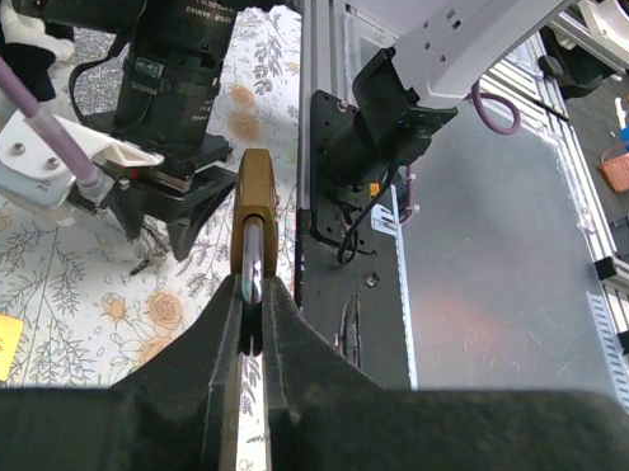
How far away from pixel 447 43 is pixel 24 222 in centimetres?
34.8

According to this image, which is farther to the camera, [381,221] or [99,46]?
[381,221]

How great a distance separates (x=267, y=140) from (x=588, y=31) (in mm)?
1086

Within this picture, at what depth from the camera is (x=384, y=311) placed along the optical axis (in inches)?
21.18

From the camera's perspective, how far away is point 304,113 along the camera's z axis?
611 mm

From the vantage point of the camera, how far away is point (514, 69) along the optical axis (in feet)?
3.313

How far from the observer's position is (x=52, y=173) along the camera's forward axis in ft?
0.788

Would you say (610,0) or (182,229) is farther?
(610,0)

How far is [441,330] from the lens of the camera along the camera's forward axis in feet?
1.888

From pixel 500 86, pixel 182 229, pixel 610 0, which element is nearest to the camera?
pixel 182 229

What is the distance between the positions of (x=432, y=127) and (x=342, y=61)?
262mm

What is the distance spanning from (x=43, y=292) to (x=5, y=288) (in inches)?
0.96

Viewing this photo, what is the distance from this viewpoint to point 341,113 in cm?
63.5

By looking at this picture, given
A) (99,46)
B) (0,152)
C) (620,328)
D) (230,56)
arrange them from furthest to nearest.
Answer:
1. (620,328)
2. (230,56)
3. (99,46)
4. (0,152)

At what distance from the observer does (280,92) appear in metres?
0.607

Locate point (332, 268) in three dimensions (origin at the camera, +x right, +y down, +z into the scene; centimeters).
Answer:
(1.6, 3.1, 52.6)

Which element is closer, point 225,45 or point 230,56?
point 225,45

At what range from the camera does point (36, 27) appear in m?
0.416

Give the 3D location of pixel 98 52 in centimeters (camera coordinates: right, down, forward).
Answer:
(-19.9, -16.8, 47.9)

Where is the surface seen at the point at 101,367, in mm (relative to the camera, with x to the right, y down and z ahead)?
(-145, 90, 362)

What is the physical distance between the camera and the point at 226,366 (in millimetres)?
86

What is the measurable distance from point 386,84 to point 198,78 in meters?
0.223

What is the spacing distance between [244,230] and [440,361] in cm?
45.3
